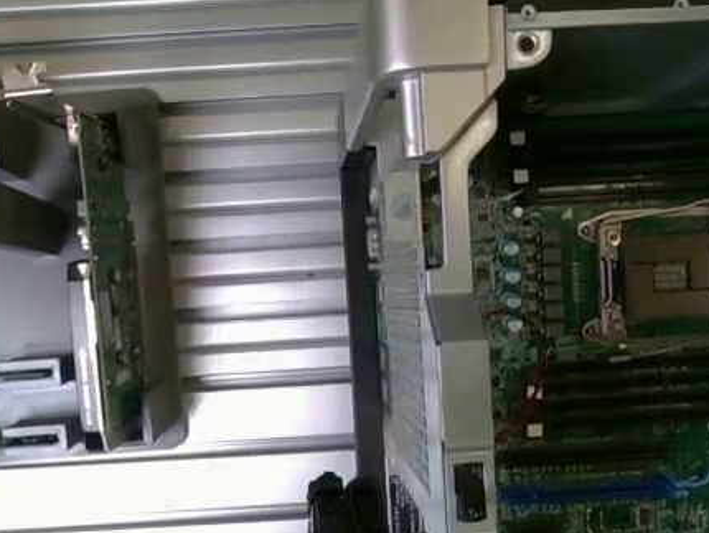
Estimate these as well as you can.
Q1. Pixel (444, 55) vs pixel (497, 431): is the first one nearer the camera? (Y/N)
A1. Y

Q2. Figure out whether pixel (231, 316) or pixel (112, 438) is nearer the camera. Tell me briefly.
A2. Pixel (112, 438), I think.

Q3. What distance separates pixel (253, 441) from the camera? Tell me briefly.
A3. Maybe 36.7 cm.

